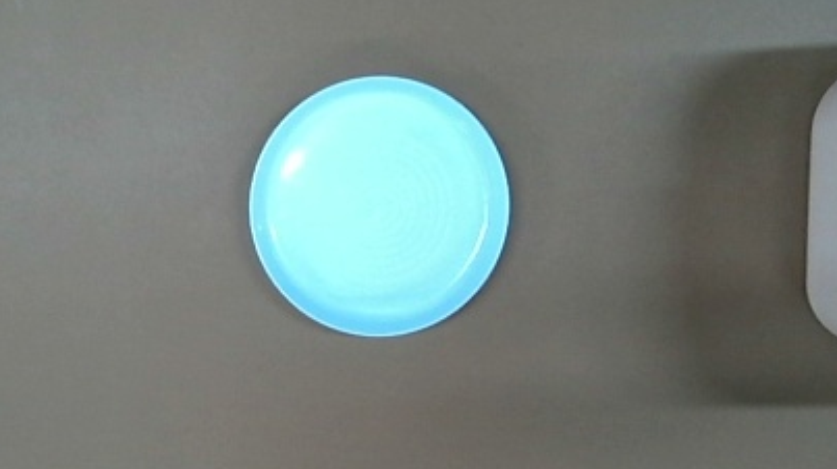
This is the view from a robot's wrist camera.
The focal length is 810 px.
- width check, the light blue plate vs 10in: is it wider
= no
- What depth does the camera see the light blue plate at? I need it in inches. Just the number.
= 23.2
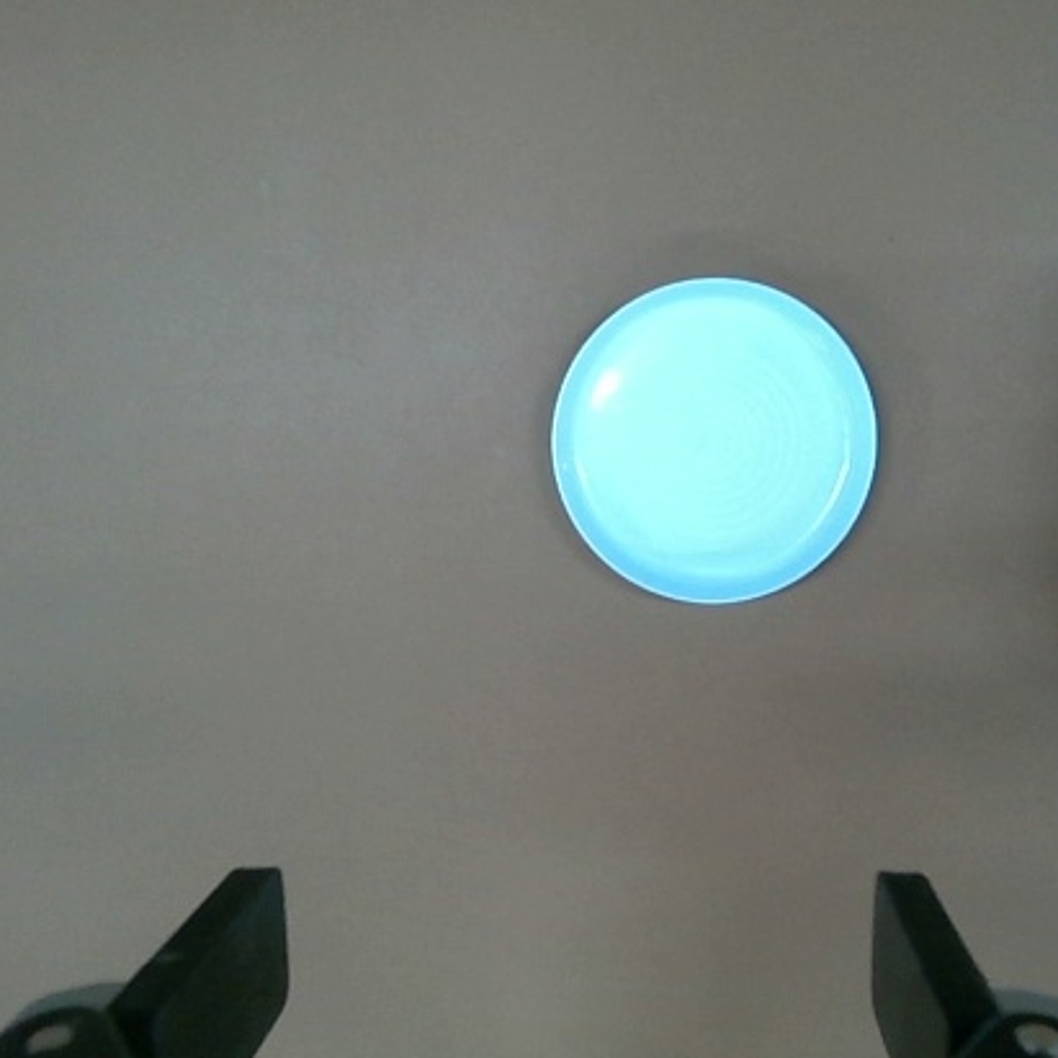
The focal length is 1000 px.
- width check, the light-blue plate vs 16in: is it wider
= no
- What depth does the camera see the light-blue plate at? I need it in inches. Just the number.
= 23.0
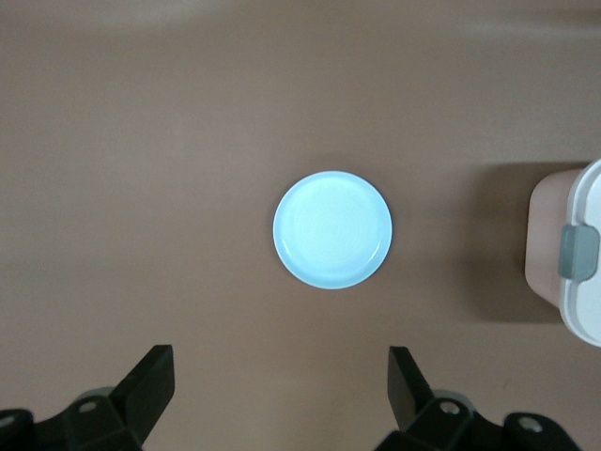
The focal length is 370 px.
- width check, the blue plate vs 4in: is it wider
= yes
- What depth does the camera see the box at? I need it in inches. Just the number.
= 16.8
